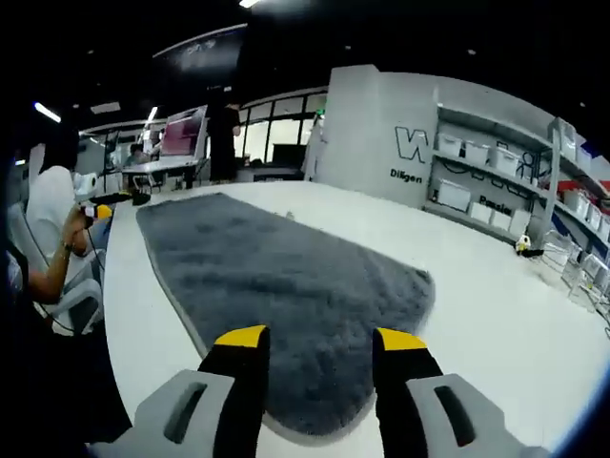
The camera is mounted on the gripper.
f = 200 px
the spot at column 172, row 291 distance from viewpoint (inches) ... 7.3
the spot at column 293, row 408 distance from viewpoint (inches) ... 4.0
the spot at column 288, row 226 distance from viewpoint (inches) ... 17.2
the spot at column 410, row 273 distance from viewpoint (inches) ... 12.1
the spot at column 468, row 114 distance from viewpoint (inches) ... 52.9
